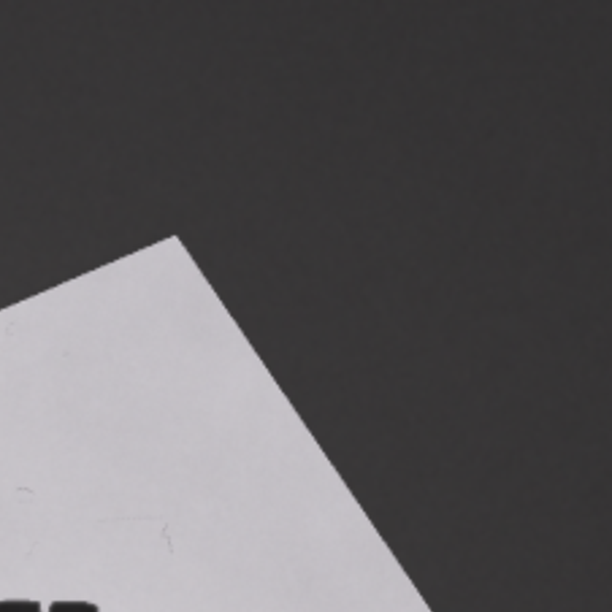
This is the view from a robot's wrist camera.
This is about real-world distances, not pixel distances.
The distance separating point (136,431) and point (431,507) is roughly 2 inches.
The distance separating point (106,269) and point (201,591) is roughly 3 inches.
The distance separating point (106,320) and point (410,120) is roughly 4 inches.
From where the picture was taken, point (106,320) is about 7 inches away.
